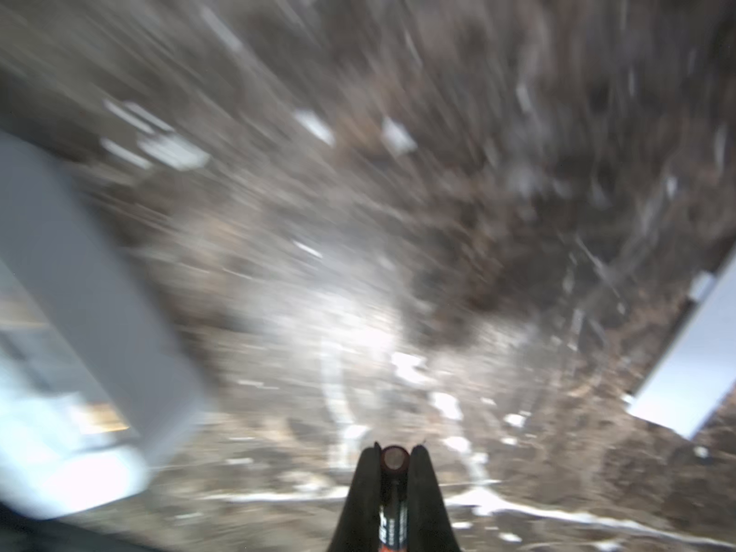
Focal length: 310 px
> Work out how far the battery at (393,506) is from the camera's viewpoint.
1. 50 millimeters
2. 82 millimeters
2
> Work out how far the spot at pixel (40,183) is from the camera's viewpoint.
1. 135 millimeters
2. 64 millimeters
1
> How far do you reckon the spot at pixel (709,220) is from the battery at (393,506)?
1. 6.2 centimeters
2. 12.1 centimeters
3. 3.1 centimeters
2
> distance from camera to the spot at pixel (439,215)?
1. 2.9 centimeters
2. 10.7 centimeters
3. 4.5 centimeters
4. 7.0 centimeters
2
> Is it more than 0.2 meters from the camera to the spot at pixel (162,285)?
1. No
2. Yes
1
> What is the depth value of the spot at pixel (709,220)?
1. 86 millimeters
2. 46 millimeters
1
